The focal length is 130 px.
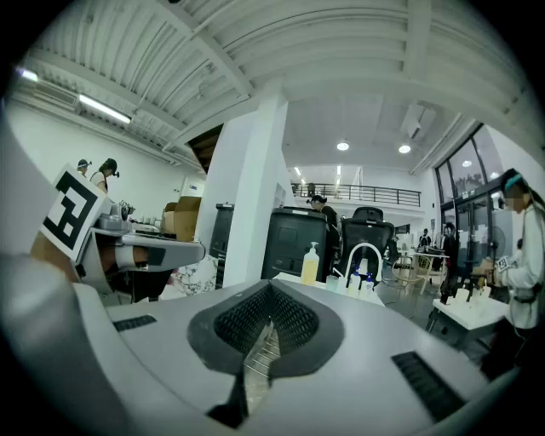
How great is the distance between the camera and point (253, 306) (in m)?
0.079

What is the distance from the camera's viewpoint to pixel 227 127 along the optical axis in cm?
197.2

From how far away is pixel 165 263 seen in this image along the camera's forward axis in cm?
10.4

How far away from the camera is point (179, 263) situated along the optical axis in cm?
11.8

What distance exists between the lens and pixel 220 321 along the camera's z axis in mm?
54

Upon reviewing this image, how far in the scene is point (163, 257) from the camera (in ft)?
0.340

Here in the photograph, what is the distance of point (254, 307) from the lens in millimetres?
80

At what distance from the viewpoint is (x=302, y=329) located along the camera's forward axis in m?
0.064

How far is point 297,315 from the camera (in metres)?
0.071
